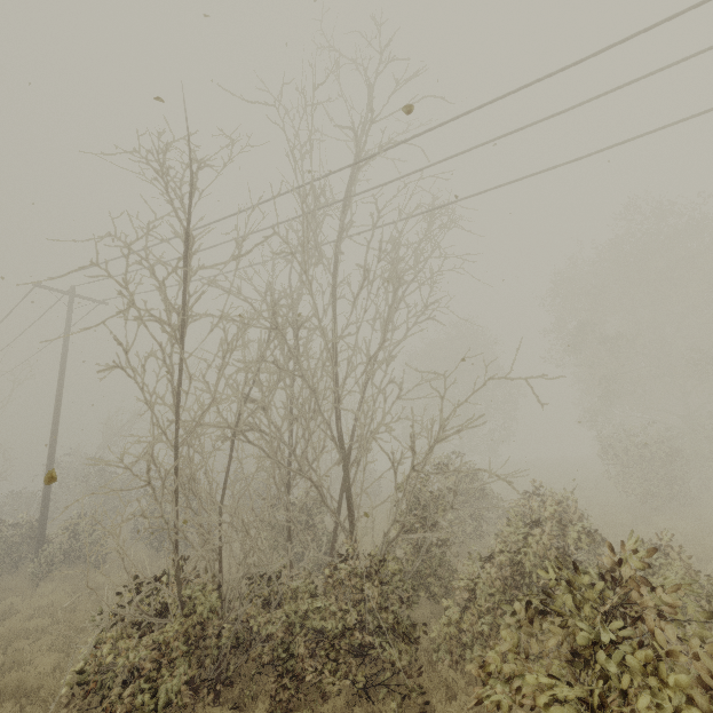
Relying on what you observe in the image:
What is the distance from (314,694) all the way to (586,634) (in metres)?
5.60

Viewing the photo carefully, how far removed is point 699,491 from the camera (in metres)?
19.9

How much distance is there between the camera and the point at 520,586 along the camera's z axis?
7.46 meters

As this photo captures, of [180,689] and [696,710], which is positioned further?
[180,689]

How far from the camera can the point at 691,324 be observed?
25.4m

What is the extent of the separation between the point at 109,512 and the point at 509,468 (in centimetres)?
3270

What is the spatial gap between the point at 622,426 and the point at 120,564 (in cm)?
2878

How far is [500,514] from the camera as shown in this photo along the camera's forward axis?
15796 mm

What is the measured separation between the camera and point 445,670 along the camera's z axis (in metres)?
6.82

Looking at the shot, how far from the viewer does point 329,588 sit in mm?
7178

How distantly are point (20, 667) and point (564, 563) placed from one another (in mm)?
11475

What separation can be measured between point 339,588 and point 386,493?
22089mm

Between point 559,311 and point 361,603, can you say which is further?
point 559,311

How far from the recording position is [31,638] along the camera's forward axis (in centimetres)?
971

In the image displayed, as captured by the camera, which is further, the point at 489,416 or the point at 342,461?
the point at 489,416

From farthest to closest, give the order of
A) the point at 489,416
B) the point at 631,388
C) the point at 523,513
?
the point at 489,416 > the point at 631,388 > the point at 523,513

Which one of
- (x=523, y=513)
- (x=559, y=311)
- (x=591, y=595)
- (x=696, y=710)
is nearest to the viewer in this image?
(x=696, y=710)

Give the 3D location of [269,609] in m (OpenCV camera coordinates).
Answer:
(-1.75, 5.10, 7.39)

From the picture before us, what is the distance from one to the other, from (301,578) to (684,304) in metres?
25.8

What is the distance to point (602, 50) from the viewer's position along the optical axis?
6047 millimetres

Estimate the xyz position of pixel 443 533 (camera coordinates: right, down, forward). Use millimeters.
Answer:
(1464, 2989, 6146)

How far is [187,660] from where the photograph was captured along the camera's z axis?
620cm

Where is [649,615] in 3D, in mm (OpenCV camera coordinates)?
(2659, 2350, 3302)
